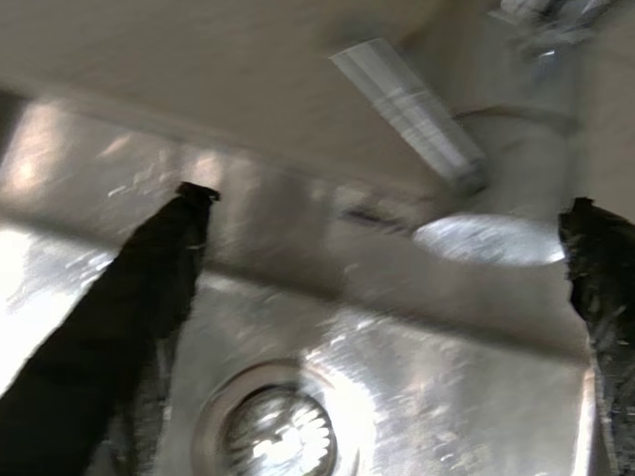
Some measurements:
What depth would a depth sensor at the camera report for the sink at (452, 424) (cm)? 41.4 cm.
The point at (515, 374) vs the point at (111, 5): how much deeper into the scene is the first (cm)? 20.1 cm.
Distance of the tap at (527, 144) from the lens (cm)? 15.8 cm.
How far back from the lens is the point at (619, 193) (cm)? 24.9 cm.
How far off is the point at (280, 331) from the sink at (452, 424) (cm)? 13.3 cm.
